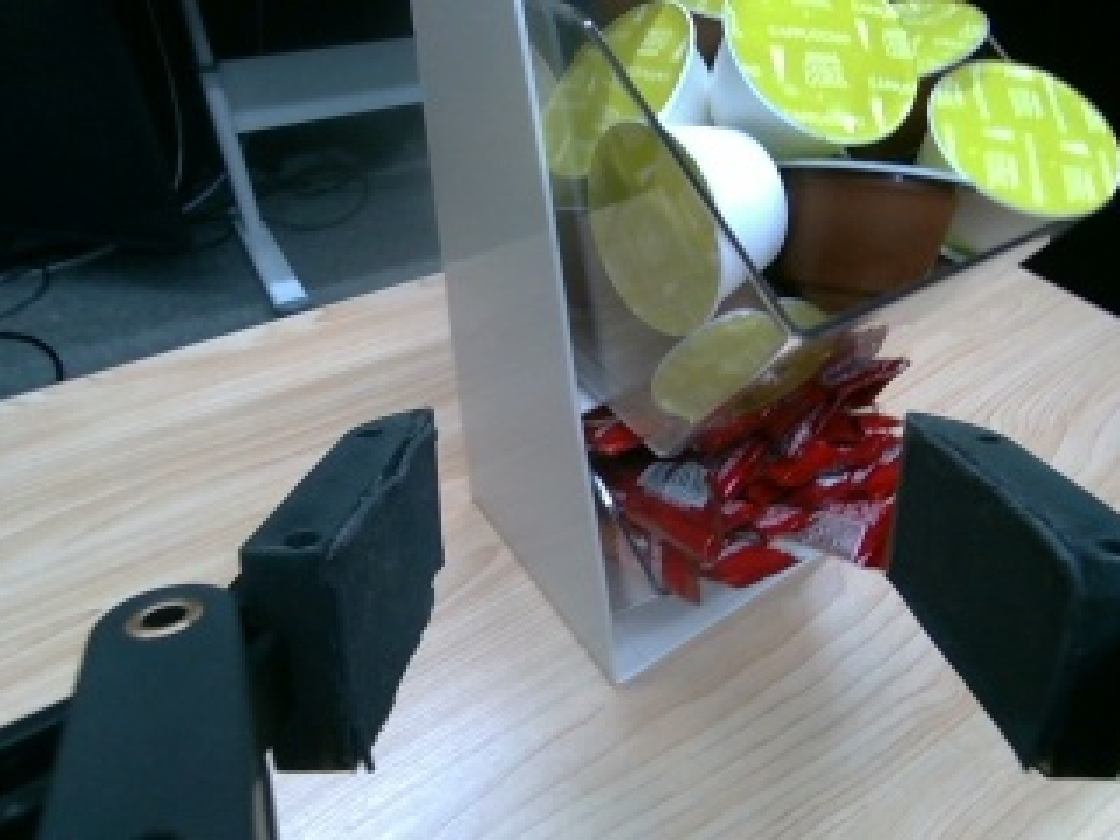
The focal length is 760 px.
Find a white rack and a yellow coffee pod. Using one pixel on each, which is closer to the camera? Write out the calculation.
White rack: at (285, 89), depth ≈ 165.4 cm
Yellow coffee pod: at (1020, 138), depth ≈ 19.8 cm
Compare the depths: 19.8 < 165.4
Closer to the camera: yellow coffee pod
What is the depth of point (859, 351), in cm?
22.3
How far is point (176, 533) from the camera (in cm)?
36.4
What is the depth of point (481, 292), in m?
0.273
